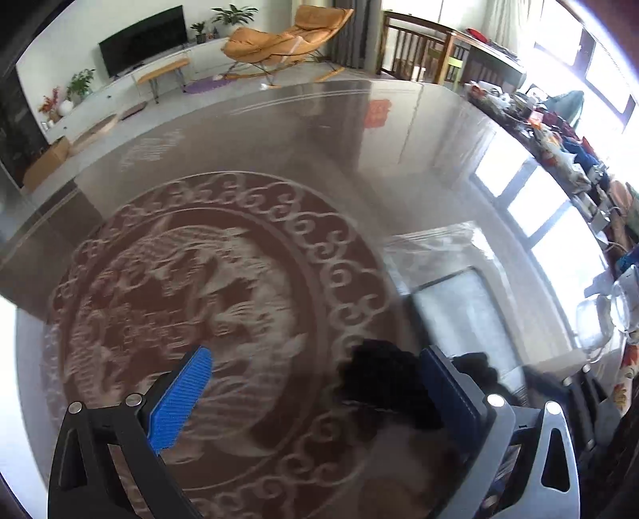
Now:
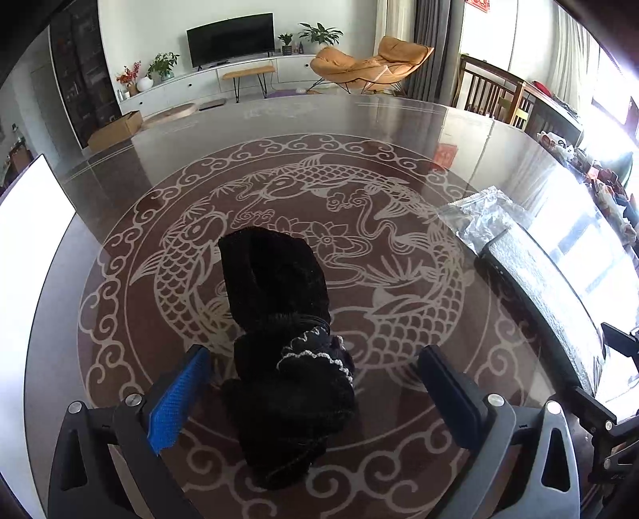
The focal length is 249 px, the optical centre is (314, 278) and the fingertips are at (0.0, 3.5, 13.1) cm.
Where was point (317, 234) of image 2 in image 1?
[159, 324]
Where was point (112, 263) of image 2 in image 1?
[51, 364]
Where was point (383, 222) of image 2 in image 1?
[207, 299]
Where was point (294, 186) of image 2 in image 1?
[142, 270]
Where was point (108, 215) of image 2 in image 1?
[36, 314]
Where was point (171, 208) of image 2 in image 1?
[70, 308]
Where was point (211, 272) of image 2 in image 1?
[105, 369]
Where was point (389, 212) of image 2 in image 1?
[214, 284]
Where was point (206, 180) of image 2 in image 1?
[88, 271]
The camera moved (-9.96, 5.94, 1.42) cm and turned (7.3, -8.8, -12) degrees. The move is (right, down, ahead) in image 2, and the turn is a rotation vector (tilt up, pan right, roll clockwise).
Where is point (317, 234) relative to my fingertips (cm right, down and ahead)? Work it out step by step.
In image 1: (159, 324)
Lens distortion: too large to triangulate
Estimated depth ~ 15.1 cm
Right of the camera = (x - centre x) * depth / focal length = (317 - 314) * 15.1 / 249 = 0.2 cm
Down from the camera = (y - centre y) * depth / focal length = (234 - 278) * 15.1 / 249 = -2.7 cm
Offset = (right, down, depth) - fingertips = (0.2, -2.7, 15.1) - (0.0, 3.5, 13.1) = (0.2, -6.2, 2.0) cm
If I closed now, would that point be between the fingertips? no
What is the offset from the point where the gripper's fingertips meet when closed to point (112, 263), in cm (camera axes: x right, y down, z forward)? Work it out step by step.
In image 1: (51, 364)
Lens distortion: too large to triangulate
Estimated depth ~ 13.8 cm
Right of the camera ~ -14.9 cm
Down from the camera ~ -1.1 cm
Offset = (right, down, depth) - fingertips = (-14.9, -1.1, 13.8) - (0.0, 3.5, 13.1) = (-14.9, -4.6, 0.7) cm
If I closed now, would that point be between the fingertips? no
